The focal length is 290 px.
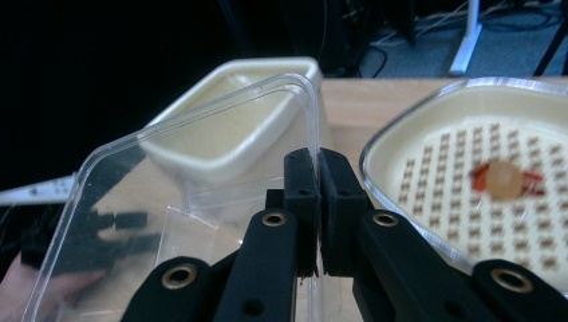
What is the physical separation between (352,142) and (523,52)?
1.475 meters

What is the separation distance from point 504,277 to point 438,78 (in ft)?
5.282

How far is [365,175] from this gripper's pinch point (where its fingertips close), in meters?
0.088

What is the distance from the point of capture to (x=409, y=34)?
1.516m

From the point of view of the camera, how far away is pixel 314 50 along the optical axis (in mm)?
1606

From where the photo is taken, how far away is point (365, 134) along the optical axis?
0.411 metres

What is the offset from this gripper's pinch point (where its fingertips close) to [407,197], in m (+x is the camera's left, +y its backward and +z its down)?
(-0.075, -0.084, 0.019)

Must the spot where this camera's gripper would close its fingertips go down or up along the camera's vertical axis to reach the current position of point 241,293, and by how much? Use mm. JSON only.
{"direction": "down", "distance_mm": 17}

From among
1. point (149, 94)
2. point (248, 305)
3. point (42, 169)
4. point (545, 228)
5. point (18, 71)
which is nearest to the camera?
point (248, 305)

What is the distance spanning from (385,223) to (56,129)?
4.468ft

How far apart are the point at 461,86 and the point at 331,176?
190mm

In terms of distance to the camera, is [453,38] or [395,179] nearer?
[395,179]

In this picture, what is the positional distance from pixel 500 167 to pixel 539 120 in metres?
0.061

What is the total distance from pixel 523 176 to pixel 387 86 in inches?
13.25

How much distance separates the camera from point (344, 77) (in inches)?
68.53

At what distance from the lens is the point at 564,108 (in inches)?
7.26

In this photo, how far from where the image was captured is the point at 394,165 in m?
0.214

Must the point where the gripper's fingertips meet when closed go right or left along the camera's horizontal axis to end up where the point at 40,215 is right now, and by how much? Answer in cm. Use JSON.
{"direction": "left", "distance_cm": 25.8}

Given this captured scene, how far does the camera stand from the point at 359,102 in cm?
46.9

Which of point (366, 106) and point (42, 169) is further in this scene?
point (42, 169)

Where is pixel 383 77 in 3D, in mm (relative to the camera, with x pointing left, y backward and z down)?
(-556, -1610, -463)

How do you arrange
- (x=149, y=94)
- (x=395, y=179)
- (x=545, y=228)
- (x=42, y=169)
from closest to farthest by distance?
(x=545, y=228) → (x=395, y=179) → (x=42, y=169) → (x=149, y=94)

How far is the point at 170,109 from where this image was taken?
33.2 cm

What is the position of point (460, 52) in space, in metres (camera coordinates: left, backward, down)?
(-0.887, -1.451, -0.540)

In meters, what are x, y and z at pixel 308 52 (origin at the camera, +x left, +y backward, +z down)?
(-0.142, -1.633, -0.604)

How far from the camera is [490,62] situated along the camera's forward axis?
4.532 ft

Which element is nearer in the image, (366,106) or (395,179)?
(395,179)
